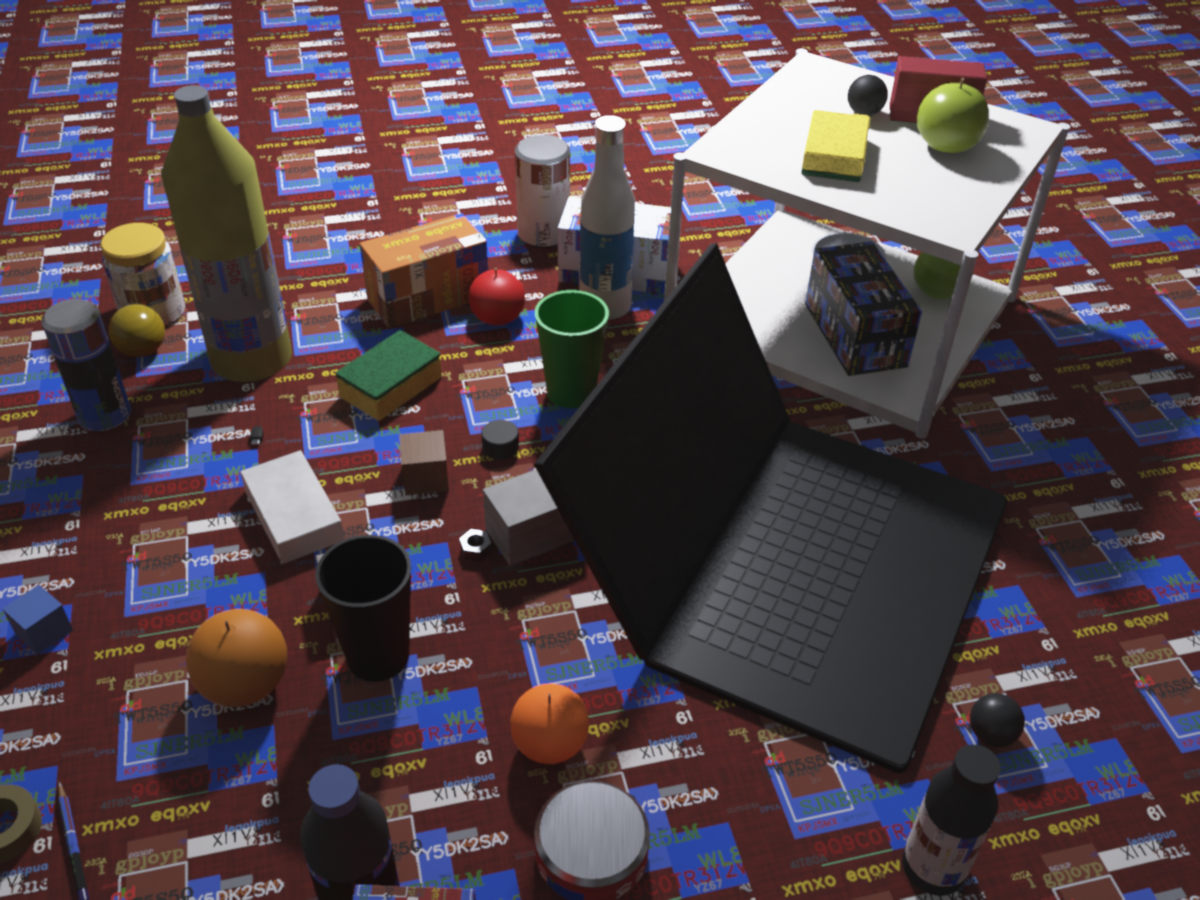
**How far away from the viewer does the spot at x=270, y=557 sit?
(A) 1.12 meters
(B) 0.57 meters**
A

**Compute the depth of the ball at x=867, y=95 in camera coordinates.
(A) 1.89 meters
(B) 1.26 meters
(C) 0.84 meters
(D) 0.56 meters**
B

**Please tell me the depth of the cylinder at x=500, y=439 as seen from the camera.
(A) 0.62 meters
(B) 1.21 meters
(C) 2.36 meters
(D) 4.59 meters**
B

**Which has more distance from the camera: the box at x=423, y=269 or the spot at x=1027, y=205?
(A) the box at x=423, y=269
(B) the spot at x=1027, y=205**
B

**Looking at this photo, what's the depth of the spot at x=286, y=359?
(A) 0.15 meters
(B) 0.32 meters
(C) 0.65 meters
(D) 1.32 meters**
D

**Which has the larger depth value, the spot at x=61, y=621 or the spot at x=63, y=460?
(A) the spot at x=63, y=460
(B) the spot at x=61, y=621**
A

**Depth-wise, which is further back, the spot at x=958, y=610 or the spot at x=1048, y=135?
(A) the spot at x=1048, y=135
(B) the spot at x=958, y=610**
A

